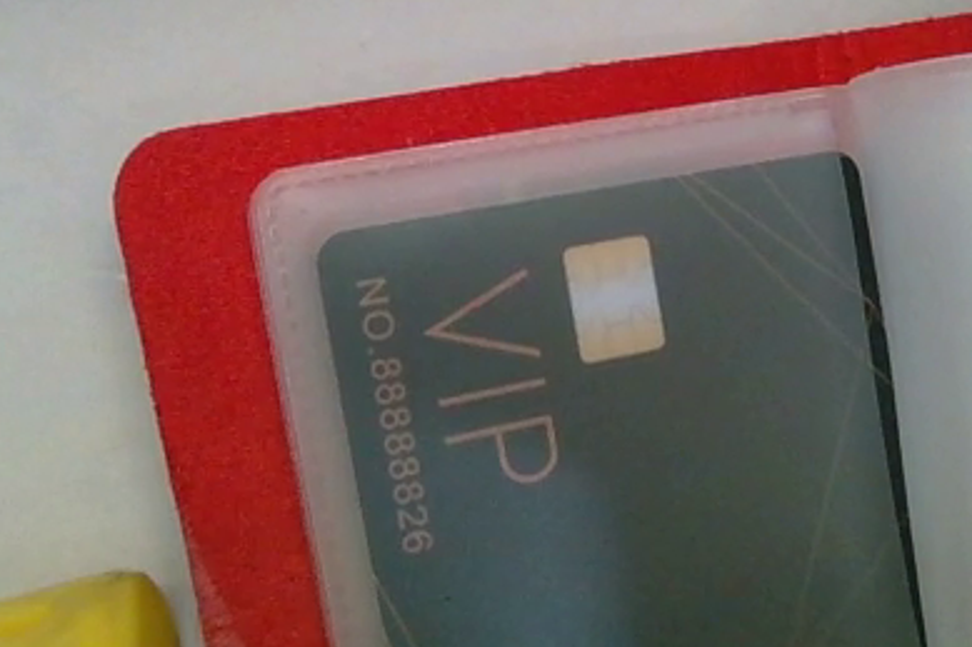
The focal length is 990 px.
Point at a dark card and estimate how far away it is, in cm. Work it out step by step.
Position in the image: (615, 395)
Edges: (377, 583), (896, 501)
Span in the image = sqrt((896 - 377)^2 + (583 - 501)^2) = 525 px
Actual span ≈ 5.2 cm
Distance = focal length * actual span / span in the image = 990 * 5.2 / 525 = 9.8 cm
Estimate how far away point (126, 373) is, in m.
0.094
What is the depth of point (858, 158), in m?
0.102
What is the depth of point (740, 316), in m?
0.096
